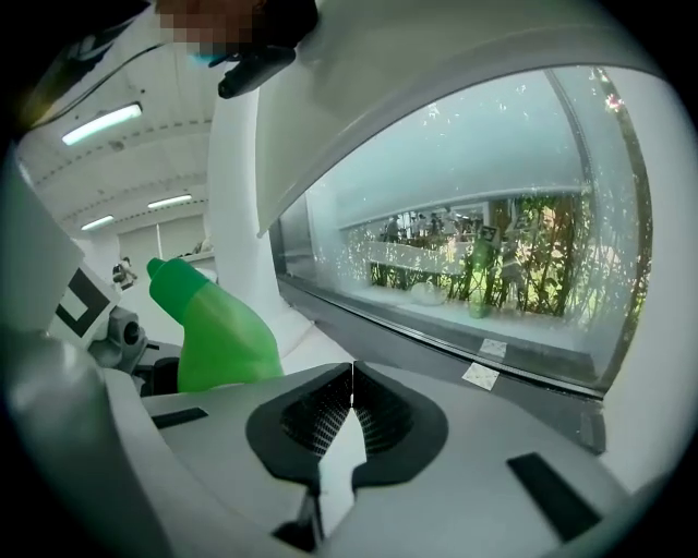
What's the extra depth of the spot at pixel x=214, y=168 beyond the spot at pixel x=324, y=387? -> 36.5 cm.
What's the extra depth of the spot at pixel x=256, y=259 beyond the spot at pixel x=395, y=400? -> 53.5 cm.
What's the extra depth of the spot at pixel x=254, y=197 beyond the spot at pixel x=369, y=423? -> 46.8 cm.
